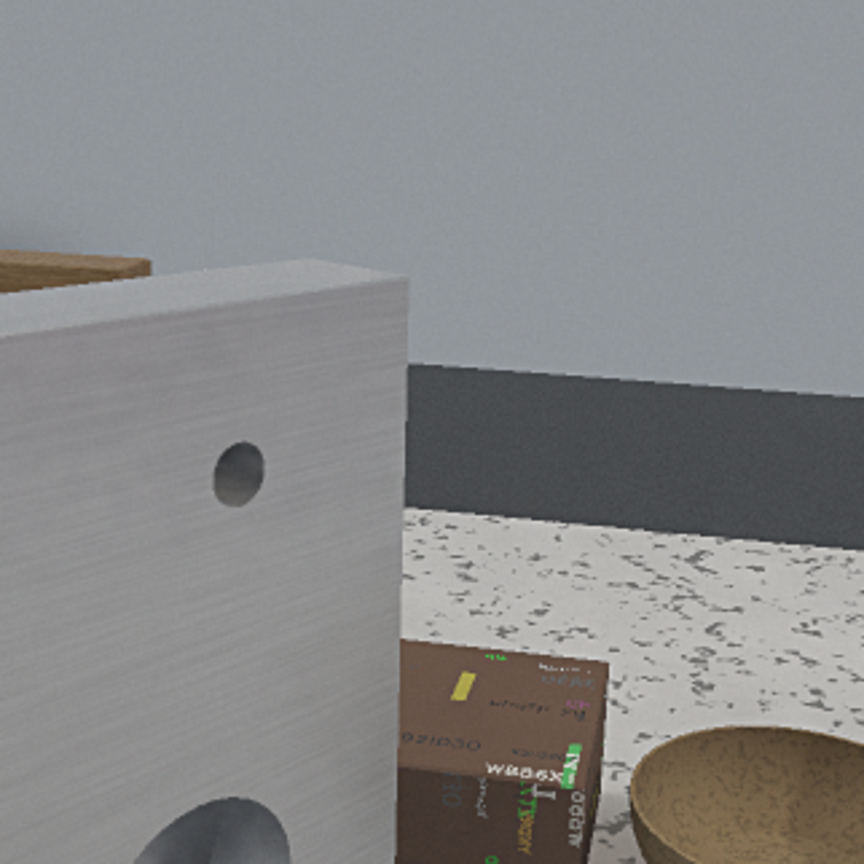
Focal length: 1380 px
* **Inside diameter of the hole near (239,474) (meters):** 0.011 meters
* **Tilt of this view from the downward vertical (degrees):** 75 deg
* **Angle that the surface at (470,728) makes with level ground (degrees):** 0 deg
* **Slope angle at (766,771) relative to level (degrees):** 66 deg
